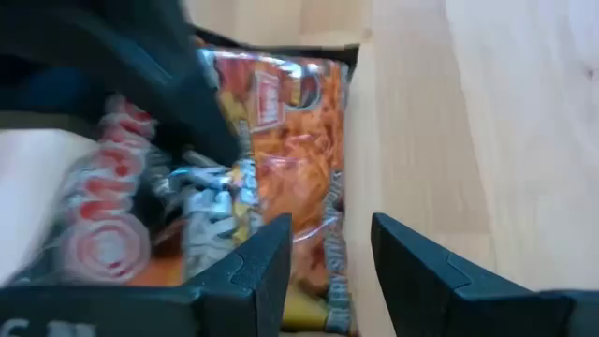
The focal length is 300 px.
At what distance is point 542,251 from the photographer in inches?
5.11

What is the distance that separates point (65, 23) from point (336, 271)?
11.5 centimetres

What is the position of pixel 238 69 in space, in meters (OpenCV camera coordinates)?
(-0.027, -0.042, 0.126)

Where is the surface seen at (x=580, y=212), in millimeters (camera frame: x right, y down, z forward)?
(124, 18, 134)

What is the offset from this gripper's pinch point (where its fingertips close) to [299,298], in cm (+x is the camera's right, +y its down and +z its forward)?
(-1.1, 3.0, 0.7)

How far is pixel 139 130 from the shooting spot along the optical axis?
104mm

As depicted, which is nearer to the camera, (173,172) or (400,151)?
(173,172)

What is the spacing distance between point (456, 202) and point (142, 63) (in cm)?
14.0

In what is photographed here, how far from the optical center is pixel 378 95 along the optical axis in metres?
0.172

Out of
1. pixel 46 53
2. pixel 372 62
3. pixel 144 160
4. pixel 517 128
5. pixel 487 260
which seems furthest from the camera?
pixel 372 62

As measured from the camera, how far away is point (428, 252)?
0.243 ft

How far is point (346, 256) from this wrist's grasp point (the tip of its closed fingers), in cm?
2.6

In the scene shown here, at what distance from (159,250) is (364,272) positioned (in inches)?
3.39

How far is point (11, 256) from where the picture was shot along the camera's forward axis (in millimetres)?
165

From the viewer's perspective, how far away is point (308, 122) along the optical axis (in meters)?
0.131

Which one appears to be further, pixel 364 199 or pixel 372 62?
pixel 372 62

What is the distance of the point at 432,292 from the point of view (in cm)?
6.5

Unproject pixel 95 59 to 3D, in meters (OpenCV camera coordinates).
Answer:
(-0.056, -0.030, 0.081)

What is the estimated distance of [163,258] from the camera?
10.1 centimetres

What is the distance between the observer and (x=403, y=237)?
0.084m

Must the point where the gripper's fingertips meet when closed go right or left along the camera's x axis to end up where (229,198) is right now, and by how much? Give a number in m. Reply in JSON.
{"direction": "left", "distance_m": 0.037}

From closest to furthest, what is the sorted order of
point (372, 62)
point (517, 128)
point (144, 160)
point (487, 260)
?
point (144, 160) < point (487, 260) < point (517, 128) < point (372, 62)

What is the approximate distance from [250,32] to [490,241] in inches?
7.41

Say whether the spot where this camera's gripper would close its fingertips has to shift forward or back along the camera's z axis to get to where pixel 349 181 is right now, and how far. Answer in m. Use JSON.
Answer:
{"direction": "forward", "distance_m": 0.045}

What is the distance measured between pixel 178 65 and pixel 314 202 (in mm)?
71

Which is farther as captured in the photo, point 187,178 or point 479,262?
point 479,262

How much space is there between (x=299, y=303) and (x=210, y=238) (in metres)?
0.043
